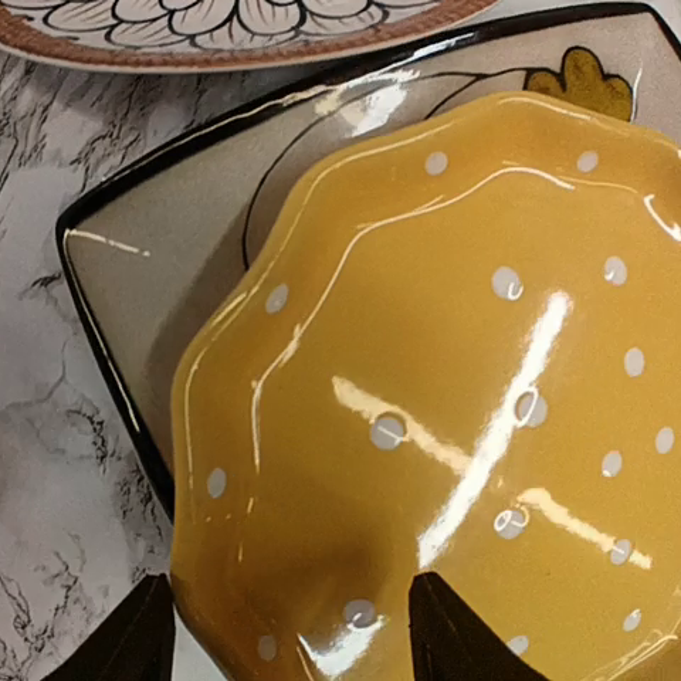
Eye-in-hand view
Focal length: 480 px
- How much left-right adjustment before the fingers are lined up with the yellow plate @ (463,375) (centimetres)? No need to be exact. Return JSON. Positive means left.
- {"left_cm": -4}
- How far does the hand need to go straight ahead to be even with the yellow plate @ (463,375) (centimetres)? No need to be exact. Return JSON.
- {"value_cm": 3}
